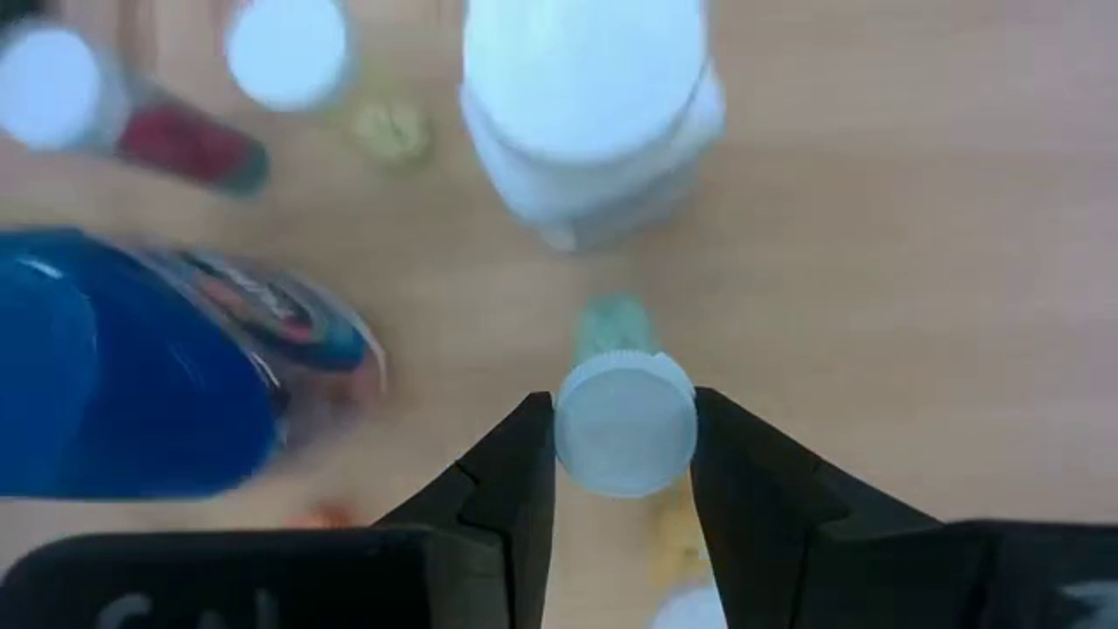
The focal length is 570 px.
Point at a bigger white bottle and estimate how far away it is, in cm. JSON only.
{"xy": [591, 96], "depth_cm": 8.8}
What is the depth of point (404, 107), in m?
0.172
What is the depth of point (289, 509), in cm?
18.2
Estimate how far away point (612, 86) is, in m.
0.088
